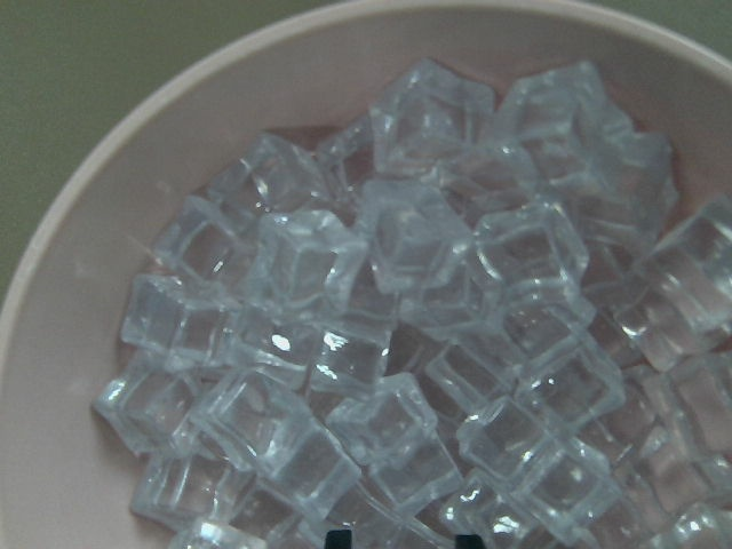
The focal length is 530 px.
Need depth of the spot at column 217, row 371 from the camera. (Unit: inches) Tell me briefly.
Approximately 5.8 in.

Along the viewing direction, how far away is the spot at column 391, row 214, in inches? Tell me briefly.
Around 6.0 in.

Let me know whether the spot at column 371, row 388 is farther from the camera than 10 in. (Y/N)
N.

